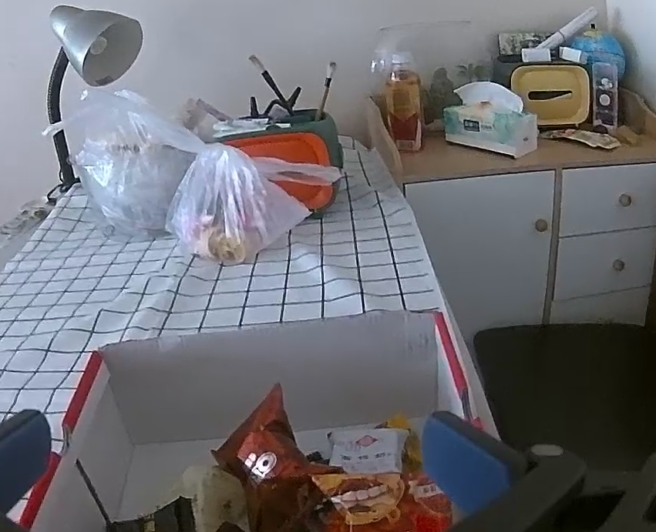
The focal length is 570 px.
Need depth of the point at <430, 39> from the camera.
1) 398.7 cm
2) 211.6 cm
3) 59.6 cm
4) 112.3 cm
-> 4
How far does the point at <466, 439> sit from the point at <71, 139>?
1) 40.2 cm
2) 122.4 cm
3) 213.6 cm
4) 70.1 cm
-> 2
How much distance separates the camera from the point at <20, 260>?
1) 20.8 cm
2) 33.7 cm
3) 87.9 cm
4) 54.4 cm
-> 3
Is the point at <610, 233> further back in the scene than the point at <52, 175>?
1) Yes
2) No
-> 2
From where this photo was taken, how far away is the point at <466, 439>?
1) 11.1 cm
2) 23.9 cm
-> 1
